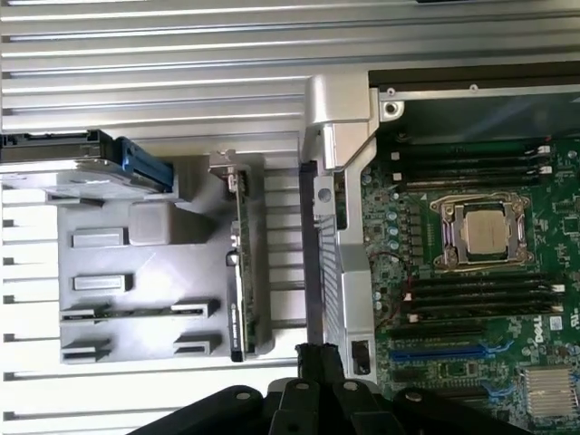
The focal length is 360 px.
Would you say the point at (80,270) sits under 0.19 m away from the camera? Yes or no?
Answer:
no
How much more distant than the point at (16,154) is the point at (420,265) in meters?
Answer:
Close to 0.129 m.
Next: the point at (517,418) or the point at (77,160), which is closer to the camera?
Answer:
Pretty sure it's the point at (77,160).
